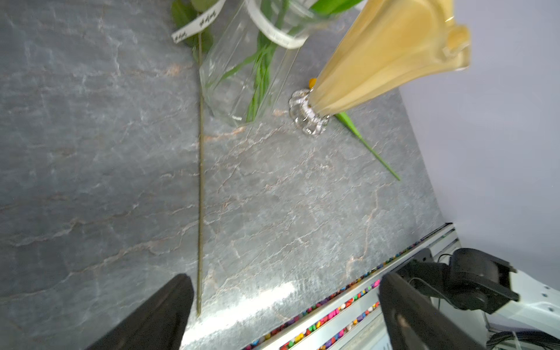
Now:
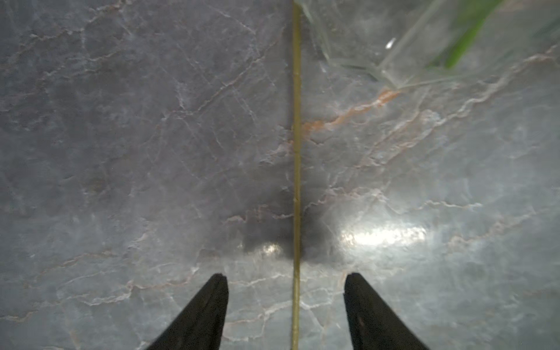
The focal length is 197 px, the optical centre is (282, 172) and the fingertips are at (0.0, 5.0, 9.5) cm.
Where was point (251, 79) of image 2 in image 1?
[180, 116]
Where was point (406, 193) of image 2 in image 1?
[247, 166]
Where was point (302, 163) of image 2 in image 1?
[204, 152]
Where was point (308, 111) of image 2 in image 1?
[206, 131]
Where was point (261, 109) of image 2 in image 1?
[184, 128]
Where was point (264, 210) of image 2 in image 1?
[184, 171]
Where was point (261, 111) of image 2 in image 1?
[184, 128]
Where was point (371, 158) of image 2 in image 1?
[232, 152]
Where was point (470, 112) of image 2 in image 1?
[262, 141]
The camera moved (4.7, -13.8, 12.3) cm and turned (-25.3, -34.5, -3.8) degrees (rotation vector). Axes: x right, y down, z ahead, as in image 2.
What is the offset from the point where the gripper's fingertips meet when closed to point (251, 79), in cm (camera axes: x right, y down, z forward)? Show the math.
Same point in image 1: (180, 116)
Lens distortion: small
Without the rotation = (180, 116) rotated by (25.3, 34.5, 3.8) degrees = (307, 9)
Parallax in y = 9 − 79 = -70 px
Pixels from centre = 9 − 172 = -163 px
Depth = (focal length × move down − pixels from centre × move ahead) ÷ parallax = (197 × (-13.8) − (-163) × 12.3) ÷ (-70) = (-2718.6 − (-2004.9)) ÷ (-70) = -713.7 ÷ (-70) = 10.2 cm
Right of the camera ≈ -1.6 cm
Down from the camera ≈ -4.6 cm
From the fingertips = (right, down, depth) − fingertips = (-1.6, -4.6, 10.2) − (0.0, 5.0, 9.5) = (-1.6, -9.6, 0.7) cm
Between the fingers? no
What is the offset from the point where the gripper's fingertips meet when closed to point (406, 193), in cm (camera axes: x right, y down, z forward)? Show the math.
Same point in image 1: (247, 166)
Lens distortion: small
Without the rotation = (247, 166) rotated by (25.3, 34.5, 3.8) degrees = (382, 65)
Parallax in y = 65 − 193 = -128 px
Pixels from centre = 65 − 172 = -107 px
Depth = (focal length × move down − pixels from centre × move ahead) ÷ parallax = (197 × (-13.8) − (-107) × 12.3) ÷ (-128) = (-2718.6 − (-1316.1)) ÷ (-128) = -1402.5 ÷ (-128) = 11.0 cm
Right of the camera = (x − centre x) × depth ÷ focal length = (406 − 282) × 11.0 ÷ 197 = 6.9 cm
Down from the camera = (y − centre y) × depth ÷ focal length = (193 − 172) × 11.0 ÷ 197 = 1.2 cm
From the fingertips = (right, down, depth) − fingertips = (6.9, 1.2, 11.0) − (0.0, 5.0, 9.5) = (6.9, -3.8, 1.5) cm
Between the fingers? no
